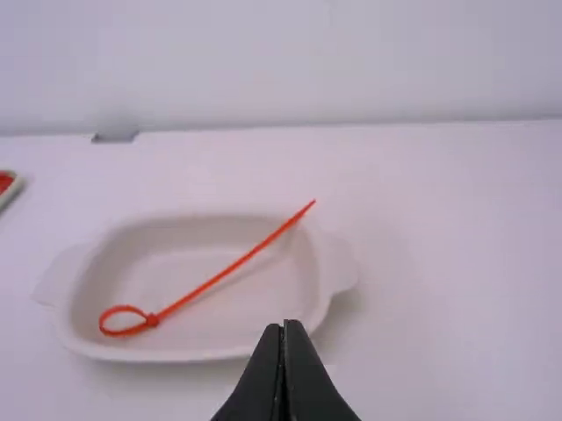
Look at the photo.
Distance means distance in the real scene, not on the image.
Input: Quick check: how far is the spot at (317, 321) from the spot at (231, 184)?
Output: about 236 millimeters
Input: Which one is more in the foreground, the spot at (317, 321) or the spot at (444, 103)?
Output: the spot at (317, 321)
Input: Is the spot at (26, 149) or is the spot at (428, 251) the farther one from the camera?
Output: the spot at (26, 149)
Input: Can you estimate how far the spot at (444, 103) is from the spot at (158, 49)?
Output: about 439 millimeters
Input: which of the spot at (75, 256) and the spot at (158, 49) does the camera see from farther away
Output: the spot at (158, 49)
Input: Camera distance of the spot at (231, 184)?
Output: about 420 millimeters
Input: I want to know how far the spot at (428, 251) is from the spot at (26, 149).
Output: about 555 millimeters
